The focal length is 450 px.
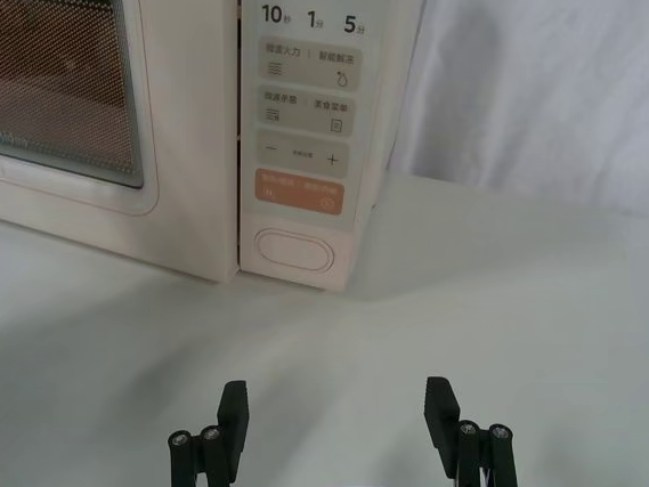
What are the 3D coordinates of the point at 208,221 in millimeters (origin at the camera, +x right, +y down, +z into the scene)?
(-85, -16, 324)

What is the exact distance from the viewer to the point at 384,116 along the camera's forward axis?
294 millimetres

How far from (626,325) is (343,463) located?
0.869 feet

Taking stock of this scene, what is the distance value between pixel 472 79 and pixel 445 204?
181 millimetres

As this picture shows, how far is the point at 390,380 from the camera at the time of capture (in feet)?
0.946

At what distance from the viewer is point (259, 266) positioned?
33.6 centimetres

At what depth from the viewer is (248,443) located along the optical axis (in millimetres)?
242

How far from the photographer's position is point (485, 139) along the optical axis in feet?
1.946

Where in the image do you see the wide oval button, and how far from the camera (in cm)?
[294, 250], 32.0 cm

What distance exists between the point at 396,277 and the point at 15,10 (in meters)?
0.322

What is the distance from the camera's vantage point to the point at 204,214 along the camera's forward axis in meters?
0.322

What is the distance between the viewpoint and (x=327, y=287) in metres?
0.333

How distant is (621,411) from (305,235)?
0.234m

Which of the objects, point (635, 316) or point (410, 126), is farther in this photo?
point (410, 126)

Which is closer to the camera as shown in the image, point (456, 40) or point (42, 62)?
point (42, 62)

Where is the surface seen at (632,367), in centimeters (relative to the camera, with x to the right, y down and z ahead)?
(22.0, 8.9, 32.2)

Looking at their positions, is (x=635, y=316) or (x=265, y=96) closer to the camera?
(x=265, y=96)

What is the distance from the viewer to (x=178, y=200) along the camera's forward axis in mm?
321
